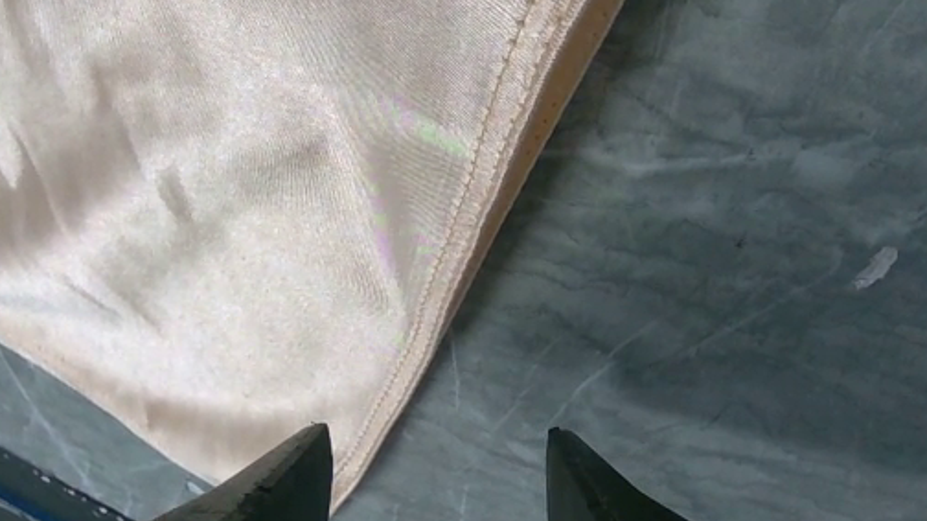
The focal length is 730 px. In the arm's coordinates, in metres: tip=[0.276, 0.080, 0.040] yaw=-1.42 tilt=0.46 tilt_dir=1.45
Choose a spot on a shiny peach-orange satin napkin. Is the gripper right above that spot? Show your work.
Shiny peach-orange satin napkin: at (208, 159)
Spot straight below the gripper: (494, 356)
Error right in the image ≈ -0.072 m
Error up in the image ≈ 0.035 m
Image right, in the arm's axes = (cos(yaw), sin(yaw)) = (cos(-1.42), sin(-1.42)) = (0.150, -0.989)
Image up, in the arm's axes = (-sin(yaw), cos(yaw)) = (0.989, 0.150)
Move = error right * image right + error up * image up = -0.072 * (0.150, -0.989) + 0.035 * (0.989, 0.150) = (0.024, 0.076) m
New position = tip + move = (0.276, 0.080) + (0.024, 0.076) = (0.300, 0.156) m
Length of the move = sqrt(0.024^2 + 0.076^2) = 0.080 m
Lined up (within 0.02 m)? 0.080 >= 0.02, so no
